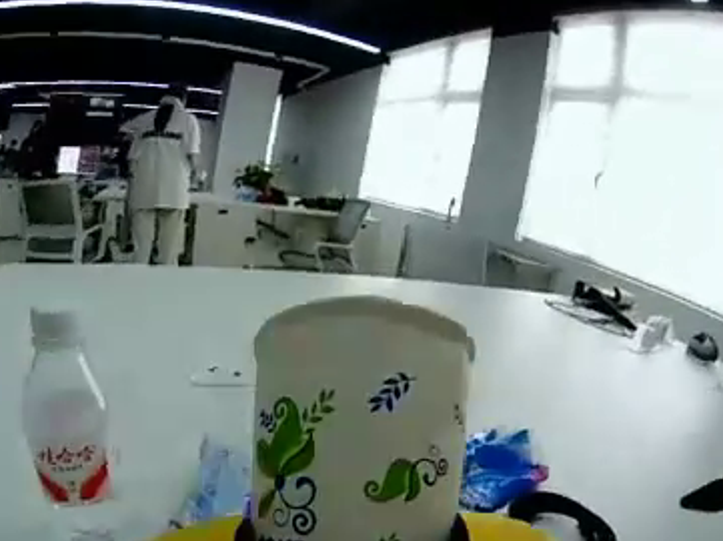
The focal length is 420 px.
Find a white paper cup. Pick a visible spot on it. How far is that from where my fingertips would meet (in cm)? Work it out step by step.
Where the fingertips would meet: pixel (342, 494), depth: about 12.4 cm
White paper cup: pixel (363, 375), depth: about 9.3 cm
Ahead = object depth - fingertip depth = 9.3 - 12.4 = -3.1 cm
Right of the fingertips: about 0.5 cm
Down from the fingertips: about -4.1 cm
Straight-line distance = sqrt(ahead^2 + right^2 + down^2) = sqrt((-3.1)^2 + 0.5^2 + (-4.1)^2) = 5.2 cm
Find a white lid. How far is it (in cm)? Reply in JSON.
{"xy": [51, 325], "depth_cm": 17.2}
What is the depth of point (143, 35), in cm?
376.4
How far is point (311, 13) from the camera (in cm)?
351.8
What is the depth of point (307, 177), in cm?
597.4
